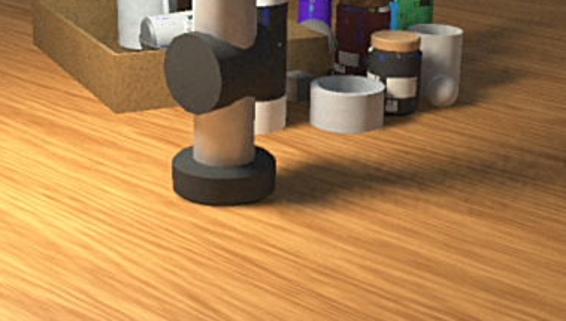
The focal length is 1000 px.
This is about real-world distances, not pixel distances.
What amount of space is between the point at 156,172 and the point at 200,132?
0.107 m

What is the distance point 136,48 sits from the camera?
5.091 feet

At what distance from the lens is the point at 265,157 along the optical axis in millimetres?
1014

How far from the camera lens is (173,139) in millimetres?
1170

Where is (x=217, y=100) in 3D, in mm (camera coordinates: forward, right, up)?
(938, -61, 56)

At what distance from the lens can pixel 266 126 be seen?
119.3 centimetres

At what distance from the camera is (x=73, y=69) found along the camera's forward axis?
1401 mm

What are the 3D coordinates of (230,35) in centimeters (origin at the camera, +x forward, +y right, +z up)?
(94.2, -4.9, 11.8)

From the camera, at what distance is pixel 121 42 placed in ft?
5.141

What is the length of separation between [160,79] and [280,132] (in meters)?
0.177

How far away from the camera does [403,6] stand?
4.647 ft

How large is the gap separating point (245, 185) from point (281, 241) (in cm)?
9.0

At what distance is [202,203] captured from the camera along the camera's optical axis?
38.62 inches

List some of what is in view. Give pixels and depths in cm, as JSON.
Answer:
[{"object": "cube", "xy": [299, 85], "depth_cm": 131.6}, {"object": "jar", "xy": [396, 69], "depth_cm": 124.3}]
